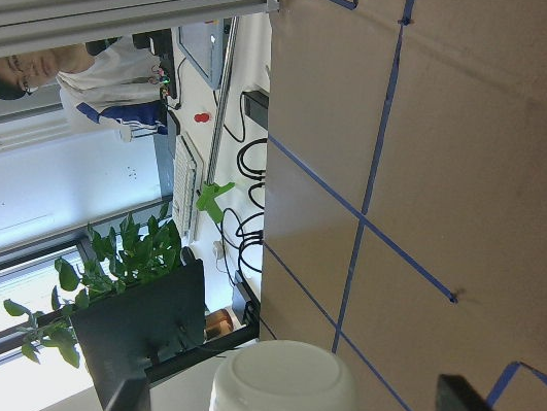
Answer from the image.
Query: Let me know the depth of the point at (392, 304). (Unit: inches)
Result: 25 inches
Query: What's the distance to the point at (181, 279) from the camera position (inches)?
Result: 44 inches
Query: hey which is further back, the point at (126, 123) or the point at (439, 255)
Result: the point at (126, 123)
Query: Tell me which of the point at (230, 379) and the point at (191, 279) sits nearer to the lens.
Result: the point at (230, 379)
